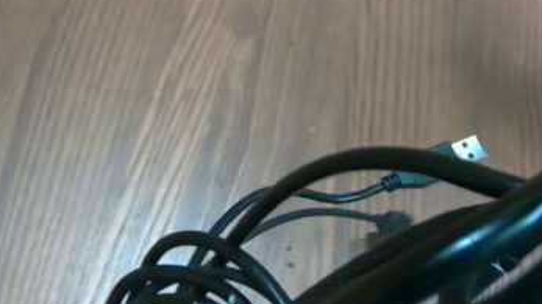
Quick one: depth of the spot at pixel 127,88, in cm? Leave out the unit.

44.5

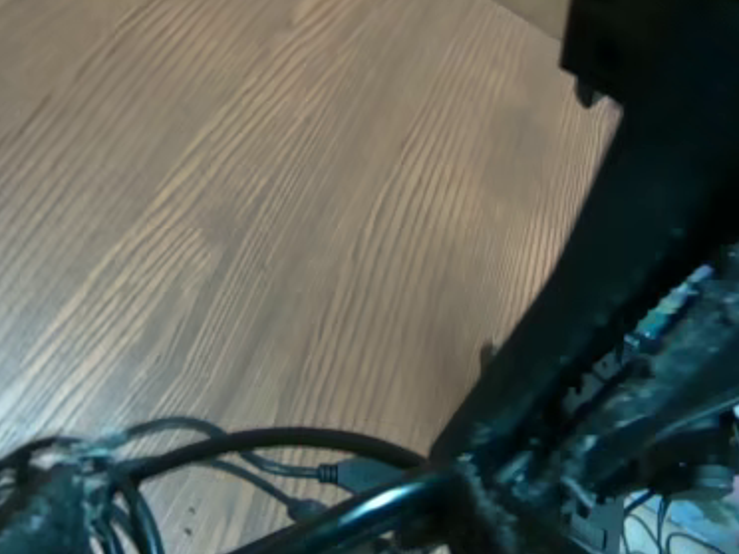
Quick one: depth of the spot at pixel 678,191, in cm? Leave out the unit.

9.3

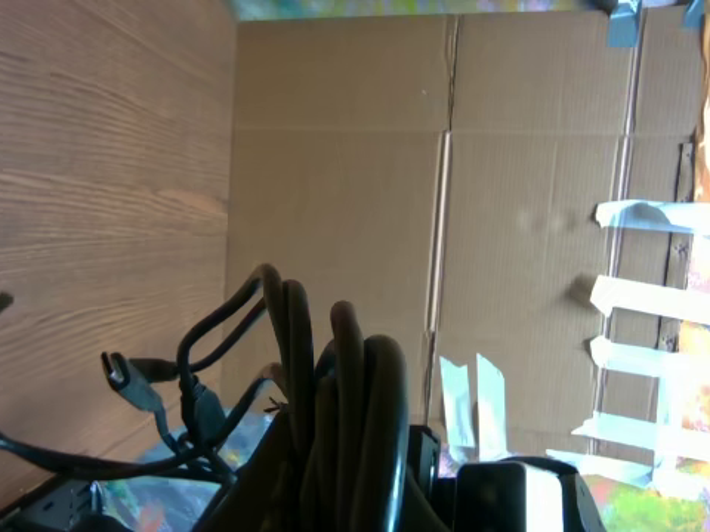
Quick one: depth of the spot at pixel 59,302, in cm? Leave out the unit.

56.5

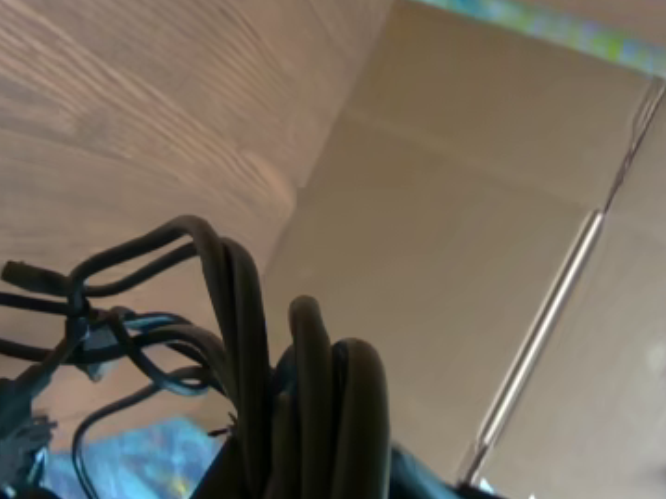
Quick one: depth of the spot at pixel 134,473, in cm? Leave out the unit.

107.7

